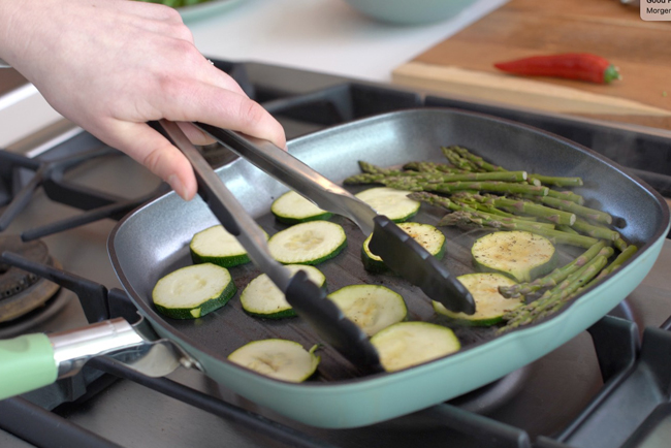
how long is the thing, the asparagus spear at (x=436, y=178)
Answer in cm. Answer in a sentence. Along its longest axis, the asparagus spear at (x=436, y=178) measures 12.0 cm.
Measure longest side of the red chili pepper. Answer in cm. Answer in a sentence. Physically, the red chili pepper is about 9.5 cm in length.
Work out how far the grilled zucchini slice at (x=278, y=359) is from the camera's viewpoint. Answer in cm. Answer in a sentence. The grilled zucchini slice at (x=278, y=359) sits 56.1 cm from the camera.
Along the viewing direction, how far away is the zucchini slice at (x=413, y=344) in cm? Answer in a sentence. The depth at the zucchini slice at (x=413, y=344) is 55.3 cm.
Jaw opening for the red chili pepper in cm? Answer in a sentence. The width across the red chili pepper works out to 1.9 cm.
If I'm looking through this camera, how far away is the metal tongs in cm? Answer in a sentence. The depth at the metal tongs is 59.2 cm.
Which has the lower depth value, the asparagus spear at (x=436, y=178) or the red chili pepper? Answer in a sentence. Of the red chili pepper and the asparagus spear at (x=436, y=178), the one nearer the lens is the asparagus spear.
